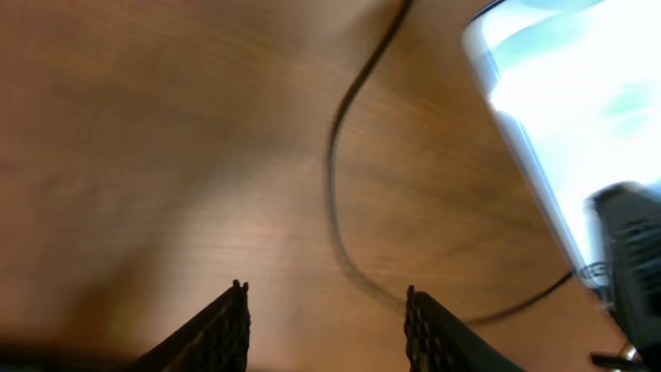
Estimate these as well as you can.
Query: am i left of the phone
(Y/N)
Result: Y.
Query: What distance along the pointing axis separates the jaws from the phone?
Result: Something like 8.4 cm.
